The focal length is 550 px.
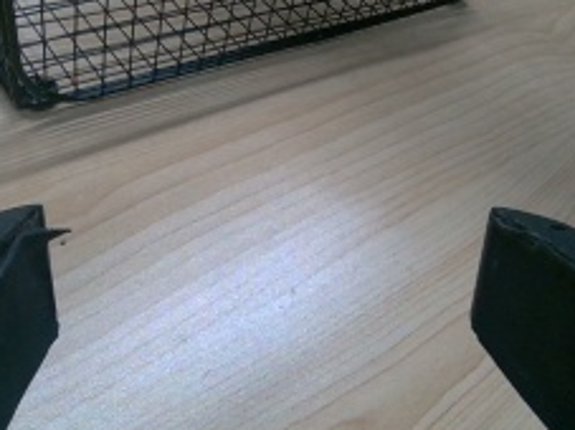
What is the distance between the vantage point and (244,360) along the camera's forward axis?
19.4cm

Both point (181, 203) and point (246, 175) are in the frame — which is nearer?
point (181, 203)

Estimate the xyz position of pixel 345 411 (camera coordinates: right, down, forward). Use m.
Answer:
(0.020, 0.069, 0.194)

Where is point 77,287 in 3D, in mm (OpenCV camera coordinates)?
(-76, 26, 191)

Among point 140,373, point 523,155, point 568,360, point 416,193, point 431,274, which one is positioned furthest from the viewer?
point 523,155

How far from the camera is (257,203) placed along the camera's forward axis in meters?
0.24

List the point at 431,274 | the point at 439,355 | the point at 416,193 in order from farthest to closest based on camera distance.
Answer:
the point at 416,193 > the point at 431,274 > the point at 439,355

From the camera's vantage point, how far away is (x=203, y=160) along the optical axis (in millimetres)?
246

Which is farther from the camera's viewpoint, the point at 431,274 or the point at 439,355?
the point at 431,274

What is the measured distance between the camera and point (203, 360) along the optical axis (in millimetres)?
189

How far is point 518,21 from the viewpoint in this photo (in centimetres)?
40.9

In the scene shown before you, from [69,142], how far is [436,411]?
182 millimetres

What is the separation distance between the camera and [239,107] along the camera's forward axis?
273 millimetres

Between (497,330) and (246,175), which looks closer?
(497,330)

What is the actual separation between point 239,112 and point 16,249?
0.20 meters

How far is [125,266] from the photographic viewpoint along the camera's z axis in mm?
202

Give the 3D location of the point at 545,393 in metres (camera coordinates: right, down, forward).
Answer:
(0.040, 0.028, 0.089)

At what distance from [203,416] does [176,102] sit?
150mm

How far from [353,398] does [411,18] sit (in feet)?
0.87

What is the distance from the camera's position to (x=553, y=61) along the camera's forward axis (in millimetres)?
387

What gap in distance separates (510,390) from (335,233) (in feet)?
0.30

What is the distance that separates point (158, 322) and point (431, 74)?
230mm

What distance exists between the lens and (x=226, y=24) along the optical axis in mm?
308
